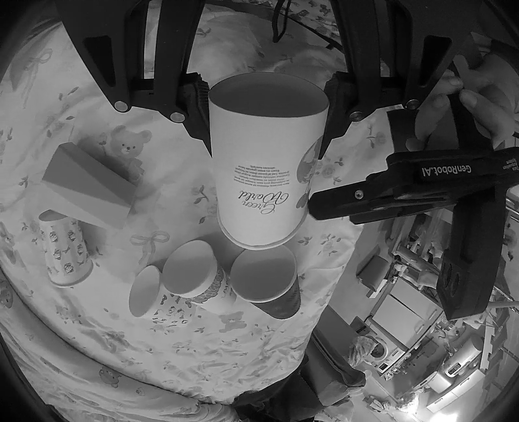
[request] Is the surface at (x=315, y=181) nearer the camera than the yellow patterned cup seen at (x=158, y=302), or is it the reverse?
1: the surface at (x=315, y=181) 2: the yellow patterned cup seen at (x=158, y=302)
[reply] 2: the yellow patterned cup seen at (x=158, y=302)
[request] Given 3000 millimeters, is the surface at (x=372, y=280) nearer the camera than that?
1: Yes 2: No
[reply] 1: Yes
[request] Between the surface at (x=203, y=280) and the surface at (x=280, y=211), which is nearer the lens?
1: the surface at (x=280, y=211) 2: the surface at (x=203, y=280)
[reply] 1: the surface at (x=280, y=211)
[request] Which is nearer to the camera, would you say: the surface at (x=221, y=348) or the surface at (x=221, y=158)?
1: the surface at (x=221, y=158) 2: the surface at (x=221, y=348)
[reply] 1: the surface at (x=221, y=158)
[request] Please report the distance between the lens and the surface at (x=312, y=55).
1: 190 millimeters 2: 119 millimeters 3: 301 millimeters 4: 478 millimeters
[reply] 1: 190 millimeters
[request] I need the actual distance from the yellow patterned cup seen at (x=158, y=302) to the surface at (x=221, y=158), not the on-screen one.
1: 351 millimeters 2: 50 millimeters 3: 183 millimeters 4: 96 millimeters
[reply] 3: 183 millimeters
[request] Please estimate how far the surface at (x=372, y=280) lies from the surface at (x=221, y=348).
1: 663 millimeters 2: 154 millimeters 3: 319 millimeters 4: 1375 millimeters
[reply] 4: 1375 millimeters
